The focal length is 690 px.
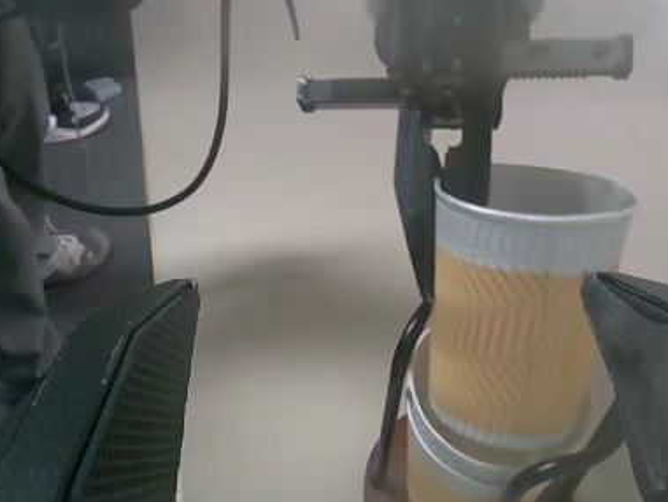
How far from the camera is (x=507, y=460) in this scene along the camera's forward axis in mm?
246

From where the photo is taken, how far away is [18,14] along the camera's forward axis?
0.342 meters

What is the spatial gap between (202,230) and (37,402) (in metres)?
0.384

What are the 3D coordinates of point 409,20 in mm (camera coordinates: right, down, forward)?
(22, -69, 205)

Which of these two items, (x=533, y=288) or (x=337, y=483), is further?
(x=337, y=483)

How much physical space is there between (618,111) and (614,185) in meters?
0.376

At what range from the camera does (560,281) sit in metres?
0.207

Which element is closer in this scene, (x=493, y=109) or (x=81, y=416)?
(x=81, y=416)

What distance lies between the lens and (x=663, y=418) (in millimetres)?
81

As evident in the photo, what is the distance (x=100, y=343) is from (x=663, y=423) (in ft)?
0.214

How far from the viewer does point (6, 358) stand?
3.028ft

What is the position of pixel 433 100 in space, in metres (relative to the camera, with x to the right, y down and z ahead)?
(0.032, -0.049, 0.225)

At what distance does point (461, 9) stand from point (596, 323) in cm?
12.7

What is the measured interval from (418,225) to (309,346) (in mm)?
167

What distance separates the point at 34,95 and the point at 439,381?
2.589ft

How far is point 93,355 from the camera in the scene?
0.074 m

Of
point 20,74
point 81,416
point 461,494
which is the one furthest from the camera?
point 20,74

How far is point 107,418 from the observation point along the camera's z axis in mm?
67

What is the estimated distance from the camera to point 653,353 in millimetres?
84

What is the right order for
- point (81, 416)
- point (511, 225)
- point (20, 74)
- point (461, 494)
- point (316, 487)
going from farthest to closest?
1. point (20, 74)
2. point (316, 487)
3. point (461, 494)
4. point (511, 225)
5. point (81, 416)

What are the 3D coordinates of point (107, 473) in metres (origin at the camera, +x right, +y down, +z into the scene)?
(-0.022, 0.021, 0.066)

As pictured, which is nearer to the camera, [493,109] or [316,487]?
[493,109]

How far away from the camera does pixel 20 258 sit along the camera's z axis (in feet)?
2.848
